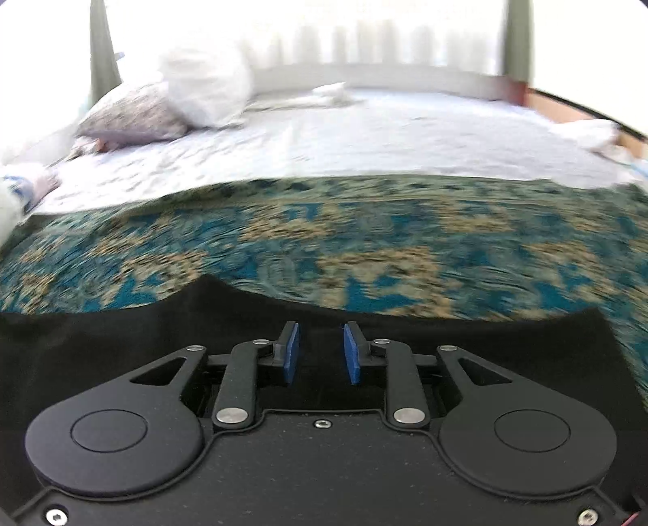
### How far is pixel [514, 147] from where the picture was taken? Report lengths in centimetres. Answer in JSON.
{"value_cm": 59.5}

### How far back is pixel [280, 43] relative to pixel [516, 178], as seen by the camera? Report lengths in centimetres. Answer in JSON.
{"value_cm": 72.0}

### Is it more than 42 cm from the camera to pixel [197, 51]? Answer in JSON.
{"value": true}

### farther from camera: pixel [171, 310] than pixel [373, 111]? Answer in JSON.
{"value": false}

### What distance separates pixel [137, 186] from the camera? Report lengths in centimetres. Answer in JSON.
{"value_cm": 49.3}

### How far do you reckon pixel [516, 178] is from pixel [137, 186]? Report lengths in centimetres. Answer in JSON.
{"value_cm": 70.3}

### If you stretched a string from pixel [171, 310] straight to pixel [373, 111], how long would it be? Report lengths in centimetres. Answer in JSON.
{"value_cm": 86.4}

